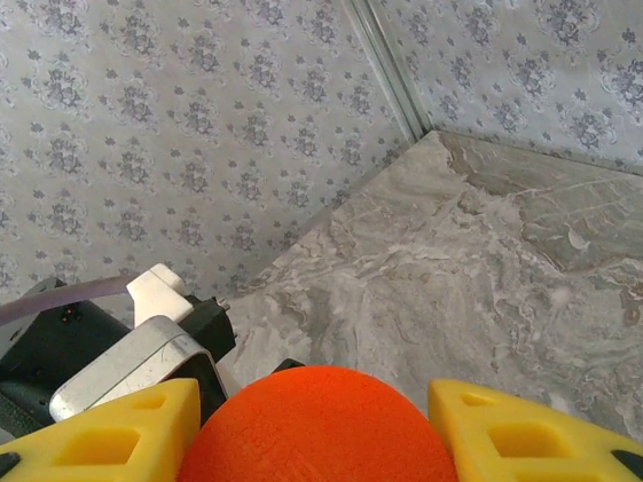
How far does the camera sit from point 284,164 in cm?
71.8

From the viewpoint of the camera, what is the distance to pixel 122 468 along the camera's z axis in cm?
6.0

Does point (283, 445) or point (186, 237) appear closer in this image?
point (283, 445)

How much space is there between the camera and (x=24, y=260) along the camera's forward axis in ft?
1.964

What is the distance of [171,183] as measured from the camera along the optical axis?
650 mm

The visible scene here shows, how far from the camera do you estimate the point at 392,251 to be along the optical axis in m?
0.575

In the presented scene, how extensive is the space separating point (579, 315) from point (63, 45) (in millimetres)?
638

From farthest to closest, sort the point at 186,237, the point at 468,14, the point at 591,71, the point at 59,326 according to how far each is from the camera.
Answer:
the point at 186,237
the point at 468,14
the point at 591,71
the point at 59,326

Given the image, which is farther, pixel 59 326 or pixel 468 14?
pixel 468 14

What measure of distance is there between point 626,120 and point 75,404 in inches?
20.92

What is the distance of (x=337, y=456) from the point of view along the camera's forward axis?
0.238ft

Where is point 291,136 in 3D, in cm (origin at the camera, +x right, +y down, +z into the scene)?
(-4.8, -16.6, 70.7)

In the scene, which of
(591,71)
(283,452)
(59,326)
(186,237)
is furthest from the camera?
(186,237)

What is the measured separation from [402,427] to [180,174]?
0.630 meters

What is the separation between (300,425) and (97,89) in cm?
61.3

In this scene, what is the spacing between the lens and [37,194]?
57.7cm

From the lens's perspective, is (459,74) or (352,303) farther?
(459,74)

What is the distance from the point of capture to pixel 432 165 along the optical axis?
666 millimetres

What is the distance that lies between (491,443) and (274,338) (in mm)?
514

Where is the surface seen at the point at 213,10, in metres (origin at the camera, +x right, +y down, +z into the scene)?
(-0.146, -0.312, 0.593)

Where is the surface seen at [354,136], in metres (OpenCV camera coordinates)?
(0.056, -0.177, 0.756)

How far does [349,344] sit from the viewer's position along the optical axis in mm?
498

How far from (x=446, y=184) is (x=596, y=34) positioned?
9.64 inches
